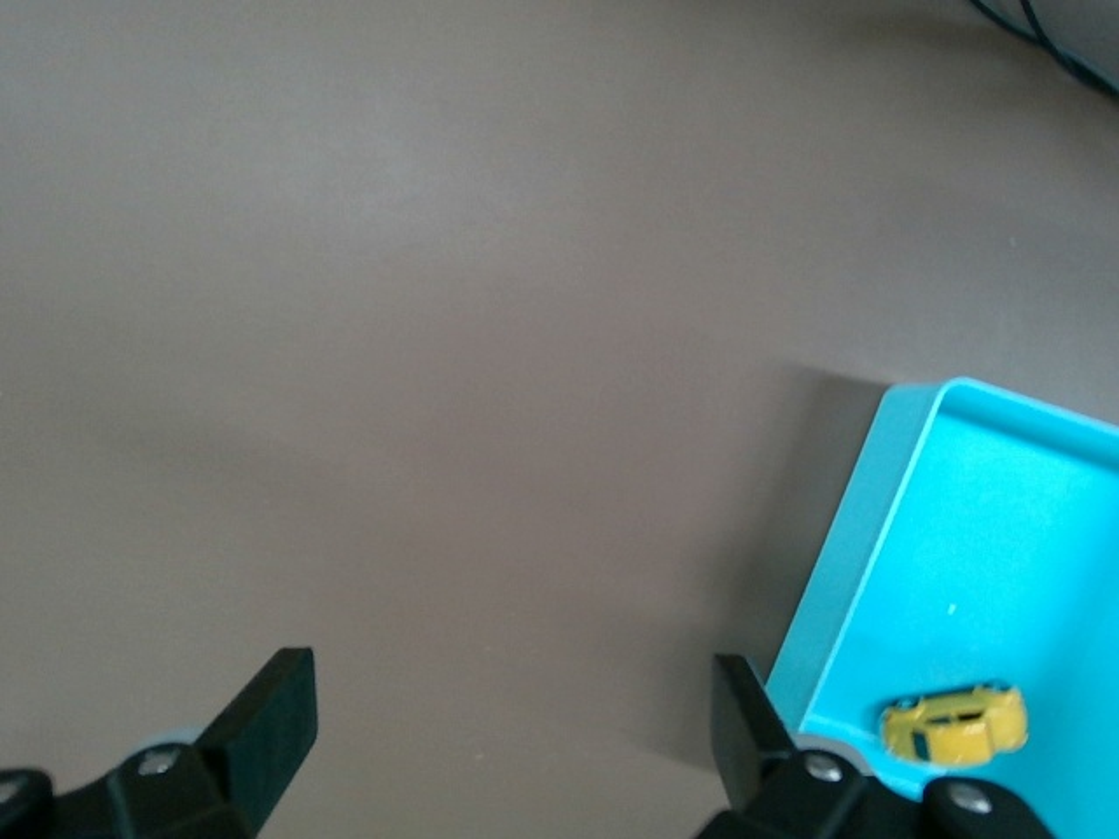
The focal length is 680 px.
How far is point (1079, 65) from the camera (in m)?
0.47
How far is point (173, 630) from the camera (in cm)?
56.3
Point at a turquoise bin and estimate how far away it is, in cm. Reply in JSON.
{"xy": [836, 577], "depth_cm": 46.0}
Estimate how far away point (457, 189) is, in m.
0.51
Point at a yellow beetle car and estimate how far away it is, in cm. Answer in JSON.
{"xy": [952, 724], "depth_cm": 49.9}
